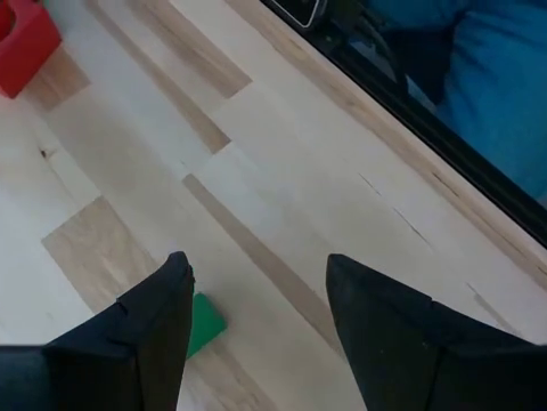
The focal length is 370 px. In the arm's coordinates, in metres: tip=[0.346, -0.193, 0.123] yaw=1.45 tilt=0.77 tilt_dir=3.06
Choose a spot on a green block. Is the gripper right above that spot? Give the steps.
Green block: at (207, 321)
Going straight down, the gripper lands at: (252, 321)
Error right in the image ≈ -0.024 m
Error up in the image ≈ -0.002 m
Image right, in the arm's axes = (cos(yaw), sin(yaw)) = (cos(1.45), sin(1.45)) = (0.121, 0.993)
Image up, in the arm's axes = (-sin(yaw), cos(yaw)) = (-0.993, 0.121)
Move = error right × image right + error up × image up = -0.024 × (0.121, 0.993) + (-0.002) × (-0.993, 0.121) = (-0.001, -0.024) m
Goal = tip + move = (0.346, -0.193) + (-0.001, -0.024) = (0.345, -0.217) m
Length of the move = √((-0.001)² + (-0.024)²) = 0.024 m
Lined up (within 0.02 m)? 0.024 ≥ 0.02, so no
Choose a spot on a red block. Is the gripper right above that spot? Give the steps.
Red block: at (2, 64)
Going straight down, the gripper lands at: (252, 321)
Error right in the image ≈ -0.158 m
Error up in the image ≈ 0.154 m
Image right, in the arm's axes = (cos(yaw), sin(yaw)) = (cos(1.45), sin(1.45)) = (0.121, 0.993)
Image up, in the arm's axes = (-sin(yaw), cos(yaw)) = (-0.993, 0.121)
Move = error right × image right + error up × image up = -0.158 × (0.121, 0.993) + 0.154 × (-0.993, 0.121) = (-0.172, -0.138) m
Goal = tip + move = (0.346, -0.193) + (-0.172, -0.138) = (0.174, -0.331) m
Length of the move = √((-0.172)² + (-0.138)²) = 0.221 m
Lined up (within 0.02 m)? 0.221 ≥ 0.02, so no
